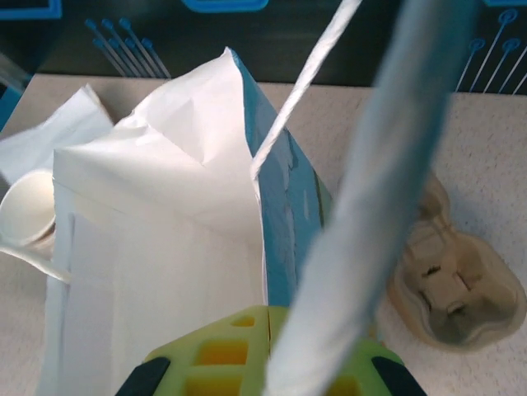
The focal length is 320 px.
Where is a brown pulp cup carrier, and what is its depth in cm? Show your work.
Location: (456, 294)
Endpoints: (399, 313), (486, 243)
Size in pixels = sqrt((486 - 399)^2 + (313 - 243)^2) = 112 px
Real size ≈ 10.9 cm
Distance from the camera = focal length * real size / size in pixels = 320 * 10.9 / 112 = 31.1 cm
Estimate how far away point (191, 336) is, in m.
0.07
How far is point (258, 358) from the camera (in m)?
0.06
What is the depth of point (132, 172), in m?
0.19
